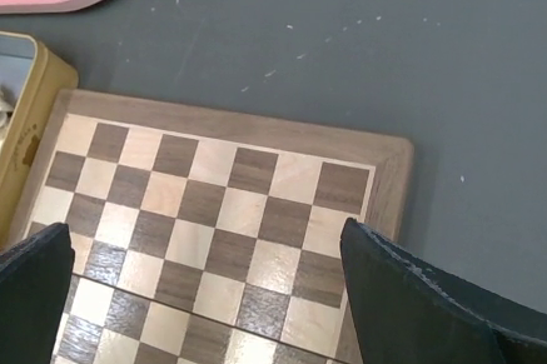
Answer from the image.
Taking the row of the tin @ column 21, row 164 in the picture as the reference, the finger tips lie below it.
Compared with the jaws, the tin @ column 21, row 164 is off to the left.
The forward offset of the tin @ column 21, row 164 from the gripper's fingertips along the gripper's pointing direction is 180 mm.
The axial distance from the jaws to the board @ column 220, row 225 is 105 mm.
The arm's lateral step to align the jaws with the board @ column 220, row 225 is 5 mm to the right.
